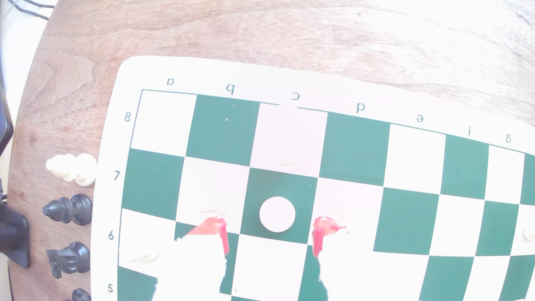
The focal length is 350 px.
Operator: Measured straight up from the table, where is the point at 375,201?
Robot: The point at 375,201 is 0.0 cm above the table.
